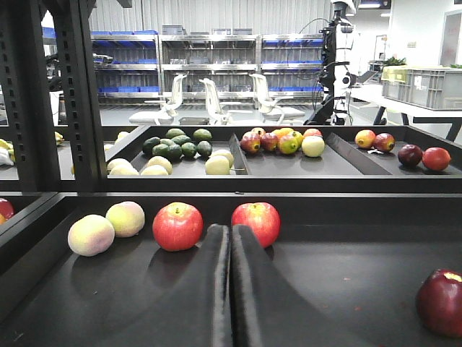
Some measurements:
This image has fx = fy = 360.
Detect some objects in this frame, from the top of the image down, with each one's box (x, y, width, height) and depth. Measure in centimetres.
1. red apple: [261, 132, 18, 19]; 138.9 cm
2. dark red apple: [240, 132, 21, 21]; 135.3 cm
3. dark red apple: [372, 133, 24, 20]; 135.8 cm
4. dark red apple: [398, 144, 25, 24]; 118.6 cm
5. red apple: [422, 147, 29, 24]; 113.6 cm
6. pale yellow fruit: [210, 150, 24, 18]; 113.5 cm
7. pale yellow fruit: [205, 155, 25, 20]; 104.0 cm
8. pale yellow fruit: [147, 156, 26, 18]; 106.9 cm
9. pale yellow fruit: [107, 158, 25, 13]; 103.6 cm
10. pale yellow fruit: [141, 164, 27, 12]; 97.5 cm
11. pale yellow fruit: [109, 164, 30, 12]; 96.8 cm
12. pale yellow fruit: [105, 201, 40, 36]; 73.9 cm
13. red apple: [152, 202, 52, 50]; 67.2 cm
14. red apple: [232, 202, 49, 46]; 68.5 cm
15. pale yellow fruit: [68, 215, 47, 42]; 66.1 cm
16. red apple: [416, 269, 46, 69]; 46.8 cm

